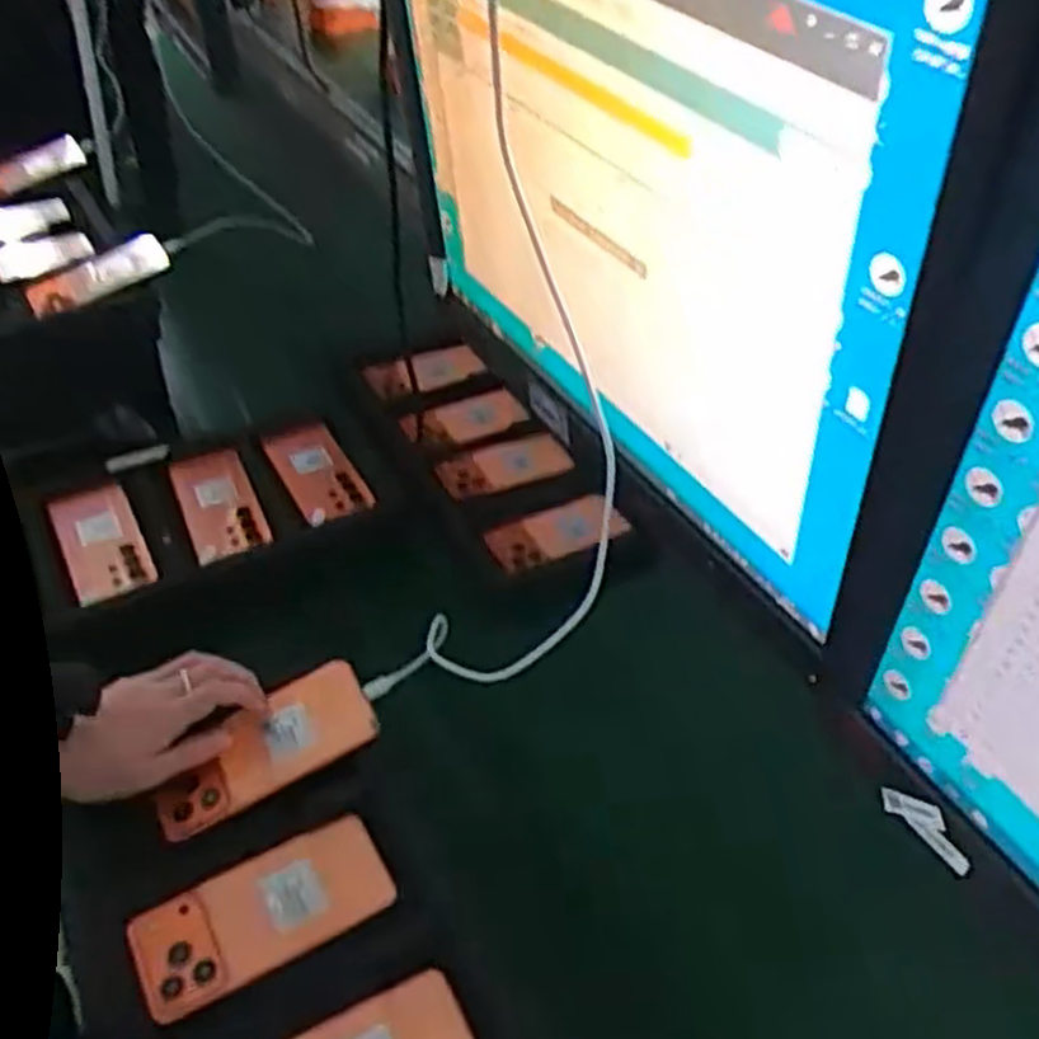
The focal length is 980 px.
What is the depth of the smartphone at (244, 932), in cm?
63.4
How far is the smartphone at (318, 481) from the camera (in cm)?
110.4
